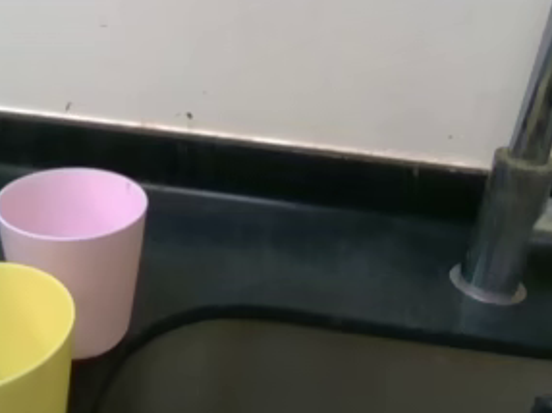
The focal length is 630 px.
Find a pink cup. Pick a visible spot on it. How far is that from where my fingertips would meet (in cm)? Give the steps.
Where the fingertips would meet: pixel (216, 387), depth ≈ 9.9 cm
Pink cup: pixel (70, 209), depth ≈ 35.4 cm
Forward = object depth − fingertip depth = 35.4 − 9.9 = 25.5 cm
Right of the fingertips ≈ -8.1 cm
Down from the fingertips ≈ -2.2 cm
Straight-line distance = √(forward² + right² + down²) = √(25.5² + (-8.1)² + (-2.2)²) = 26.8 cm
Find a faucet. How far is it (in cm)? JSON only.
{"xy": [524, 219], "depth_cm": 38.4}
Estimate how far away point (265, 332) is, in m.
0.39
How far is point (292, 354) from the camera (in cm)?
38.5
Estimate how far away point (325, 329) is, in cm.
38.8
